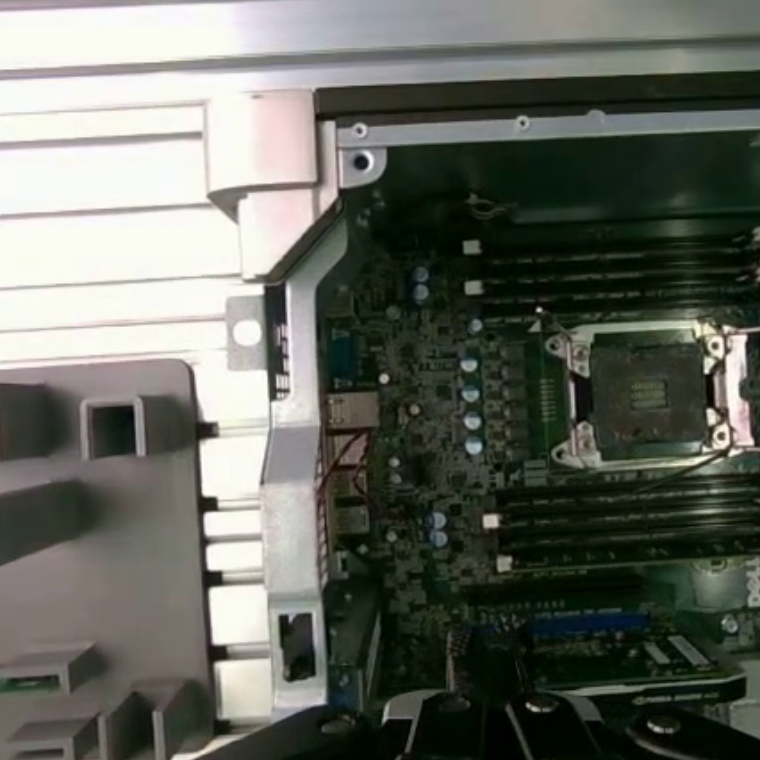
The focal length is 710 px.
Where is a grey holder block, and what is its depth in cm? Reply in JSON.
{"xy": [161, 716], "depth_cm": 33.3}
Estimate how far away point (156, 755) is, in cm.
33.4
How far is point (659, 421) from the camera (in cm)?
36.3
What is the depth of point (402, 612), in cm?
36.0
